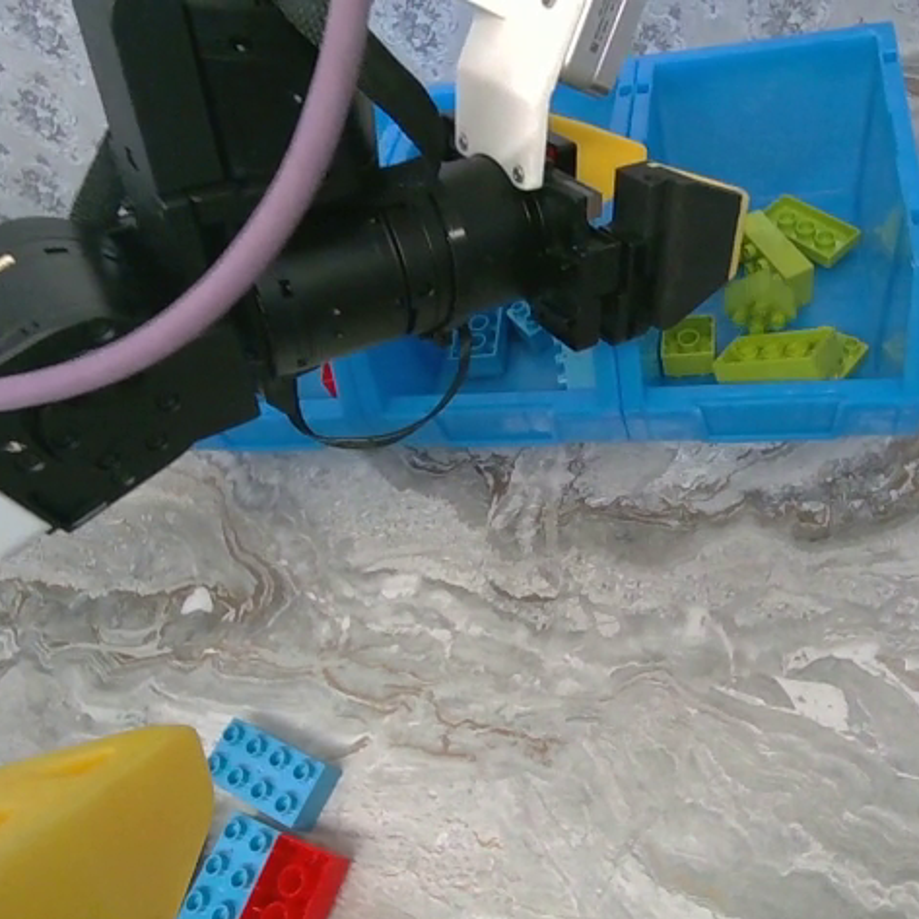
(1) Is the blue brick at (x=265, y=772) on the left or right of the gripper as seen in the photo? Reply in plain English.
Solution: With the gripper as reference, the blue brick at (x=265, y=772) sits to the left.
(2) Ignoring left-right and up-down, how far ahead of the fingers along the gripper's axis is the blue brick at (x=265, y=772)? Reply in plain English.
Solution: Along the gripper's pointing direction, the blue brick at (x=265, y=772) lies ahead of the fingertips by 8.2 in.
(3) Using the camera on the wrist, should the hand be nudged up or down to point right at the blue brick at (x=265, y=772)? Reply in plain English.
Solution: In the wrist camera image, pointing straight at the blue brick at (x=265, y=772) requires the gripper to move down.
